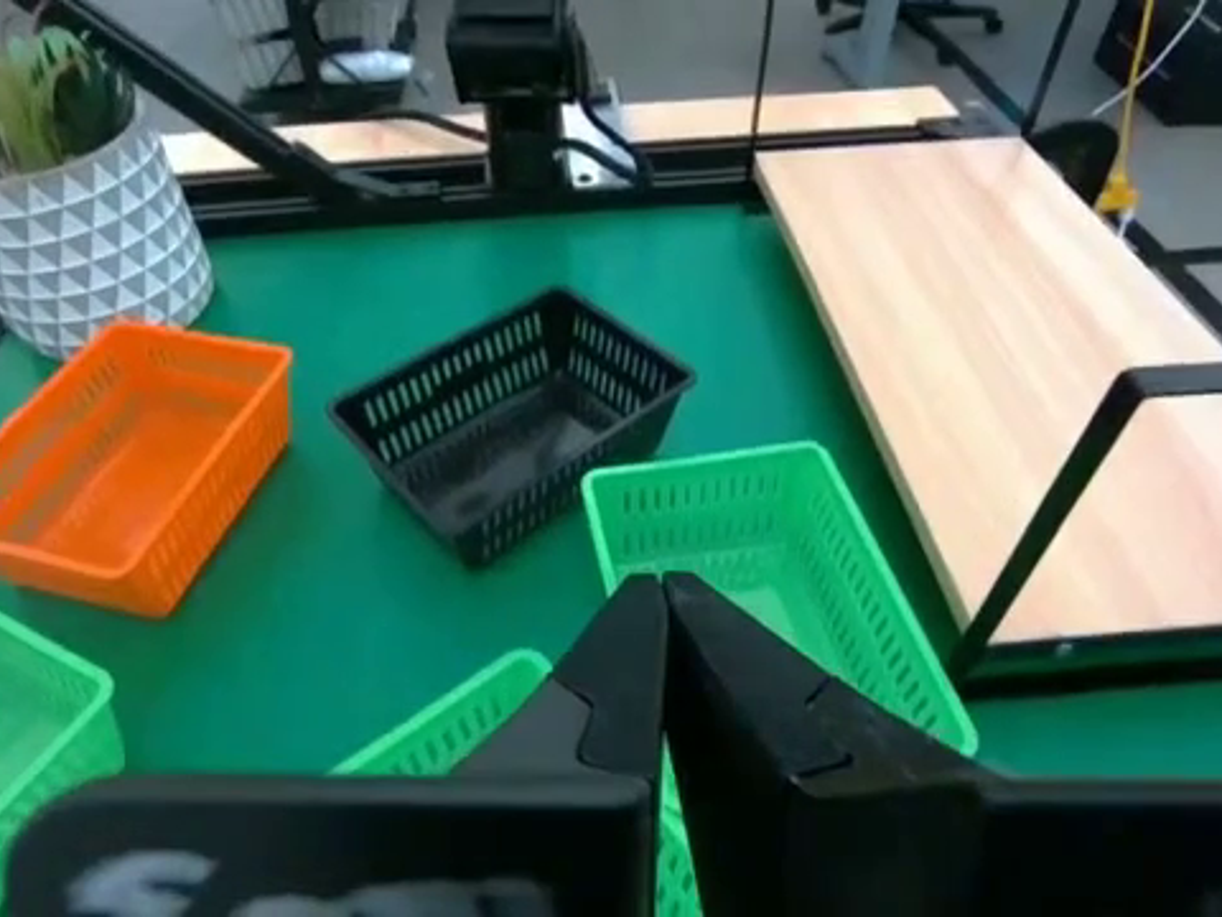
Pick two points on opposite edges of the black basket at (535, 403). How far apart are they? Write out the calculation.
Physical span ≈ 14.9 cm
Opposite edges: (398, 491), (633, 334)
Apparent span = √((633 - 398)² + (491 - 334)²) = 283 px
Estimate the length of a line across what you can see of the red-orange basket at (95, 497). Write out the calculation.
Physical span ≈ 11.7 cm
Opposite edges: (34, 395), (227, 527)
Apparent span = √((227 - 34)² + (527 - 395)²) = 234 px
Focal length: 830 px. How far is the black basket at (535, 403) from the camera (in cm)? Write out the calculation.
Depth = focal length × physical span / apparent span = 830 × 14.9 / 283 = 43.7 cm
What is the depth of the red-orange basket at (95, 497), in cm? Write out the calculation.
Depth = focal length × physical span / apparent span = 830 × 11.7 / 234 = 41.5 cm
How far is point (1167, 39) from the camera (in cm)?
248.0
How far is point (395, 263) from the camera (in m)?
0.579
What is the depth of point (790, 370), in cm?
49.2
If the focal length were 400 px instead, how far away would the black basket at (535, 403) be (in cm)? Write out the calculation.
Depth = focal length × physical span / apparent span = 400 × 14.9 / 283 = 21.1 cm
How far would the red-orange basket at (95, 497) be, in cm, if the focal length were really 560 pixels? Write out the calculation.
Depth = focal length × physical span / apparent span = 560 × 11.7 / 234 = 28.0 cm
